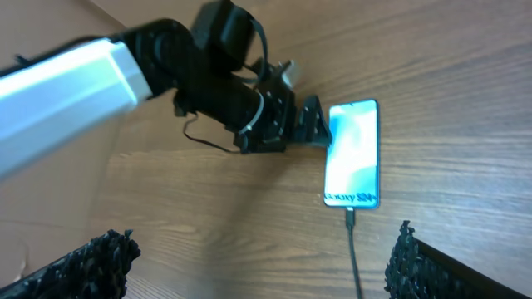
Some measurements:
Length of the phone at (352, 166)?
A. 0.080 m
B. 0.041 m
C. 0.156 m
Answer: C
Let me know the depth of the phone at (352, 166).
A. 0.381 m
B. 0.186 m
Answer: A
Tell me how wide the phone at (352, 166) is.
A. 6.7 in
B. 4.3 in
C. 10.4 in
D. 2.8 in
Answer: D
